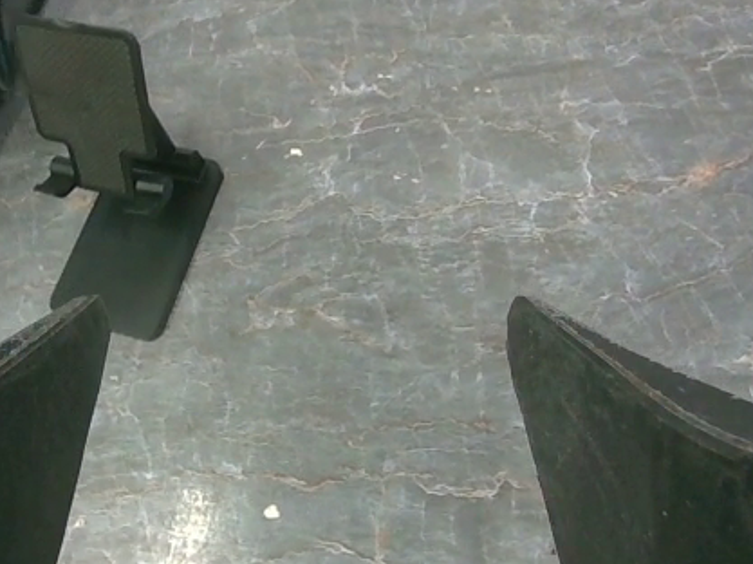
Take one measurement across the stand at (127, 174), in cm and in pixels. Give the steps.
Physical size ≈ 10.3 cm
Edge pixels: (39, 186), (215, 163)
Size in the image = sqrt((215 - 39)^2 + (186 - 163)^2) = 177 px
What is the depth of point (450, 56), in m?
0.447
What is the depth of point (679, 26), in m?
0.431
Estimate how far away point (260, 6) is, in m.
0.490
